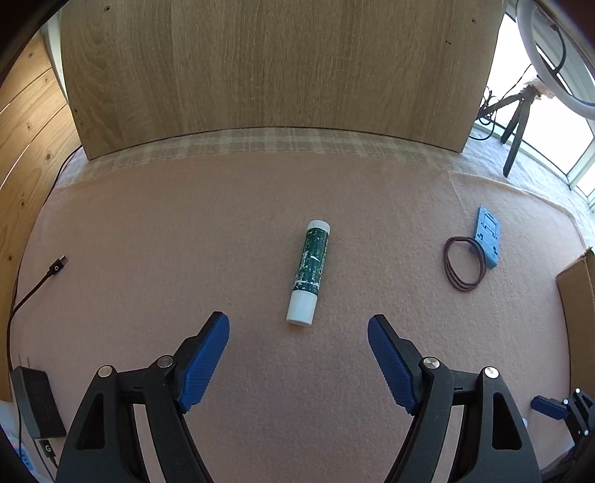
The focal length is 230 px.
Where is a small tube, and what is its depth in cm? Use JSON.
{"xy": [304, 295], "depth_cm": 13.2}
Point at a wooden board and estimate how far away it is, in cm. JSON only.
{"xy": [404, 69], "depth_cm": 17.1}
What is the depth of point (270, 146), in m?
0.21
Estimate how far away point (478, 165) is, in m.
0.25
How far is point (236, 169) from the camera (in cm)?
19.6
